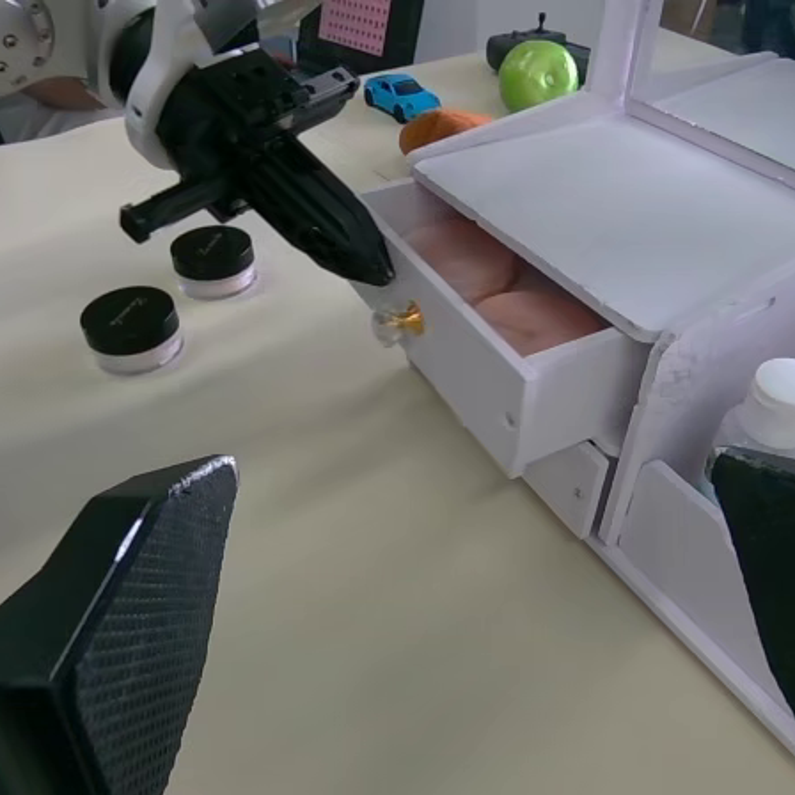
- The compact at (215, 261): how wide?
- about 50 millimetres
